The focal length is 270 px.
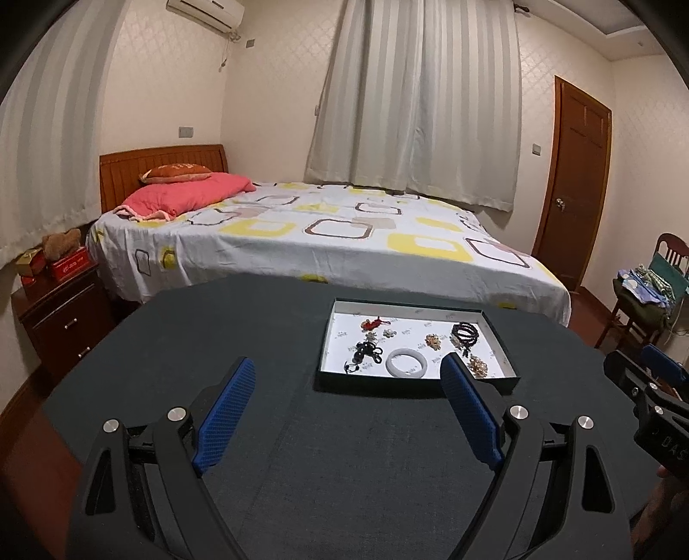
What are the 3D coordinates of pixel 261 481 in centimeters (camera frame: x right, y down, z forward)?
(-9.8, 21.8, 22.8)

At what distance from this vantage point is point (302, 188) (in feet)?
5.928

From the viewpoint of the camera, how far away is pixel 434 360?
436 millimetres

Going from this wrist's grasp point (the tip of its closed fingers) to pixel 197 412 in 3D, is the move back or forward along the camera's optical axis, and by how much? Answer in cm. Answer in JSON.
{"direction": "back", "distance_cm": 6.1}

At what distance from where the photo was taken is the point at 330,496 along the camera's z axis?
222mm

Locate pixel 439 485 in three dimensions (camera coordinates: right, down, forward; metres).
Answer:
(0.108, 0.233, 0.234)

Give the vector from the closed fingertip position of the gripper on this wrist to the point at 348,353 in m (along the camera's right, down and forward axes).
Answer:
(0.001, 0.076, 0.310)

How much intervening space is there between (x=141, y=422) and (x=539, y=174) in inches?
104.17

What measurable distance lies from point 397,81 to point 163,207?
1.779m

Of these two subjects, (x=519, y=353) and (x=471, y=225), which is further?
(x=471, y=225)

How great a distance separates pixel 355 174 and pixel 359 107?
0.547 m

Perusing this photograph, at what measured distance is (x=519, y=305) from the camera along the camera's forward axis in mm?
675

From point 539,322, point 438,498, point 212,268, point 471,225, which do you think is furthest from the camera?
point 471,225

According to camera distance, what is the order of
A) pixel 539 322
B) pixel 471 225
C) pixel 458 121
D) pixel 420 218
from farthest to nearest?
1. pixel 458 121
2. pixel 471 225
3. pixel 420 218
4. pixel 539 322

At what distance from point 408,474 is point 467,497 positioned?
0.269 ft

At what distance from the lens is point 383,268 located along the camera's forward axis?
0.709 m

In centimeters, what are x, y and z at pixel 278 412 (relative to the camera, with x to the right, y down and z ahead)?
(-9.5, 16.8, 32.3)

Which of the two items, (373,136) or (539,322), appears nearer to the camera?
(539,322)

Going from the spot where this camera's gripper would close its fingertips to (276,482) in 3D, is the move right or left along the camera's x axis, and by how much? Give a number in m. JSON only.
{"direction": "left", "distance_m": 0.080}

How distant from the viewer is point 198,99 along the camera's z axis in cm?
146.2

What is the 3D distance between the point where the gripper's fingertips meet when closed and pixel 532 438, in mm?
95

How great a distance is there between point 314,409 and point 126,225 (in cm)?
114.2

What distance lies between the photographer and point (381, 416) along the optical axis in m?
0.331

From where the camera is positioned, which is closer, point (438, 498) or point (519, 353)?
point (438, 498)

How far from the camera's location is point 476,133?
1.580m

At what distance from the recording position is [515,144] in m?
1.554

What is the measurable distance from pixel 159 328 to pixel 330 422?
0.398m
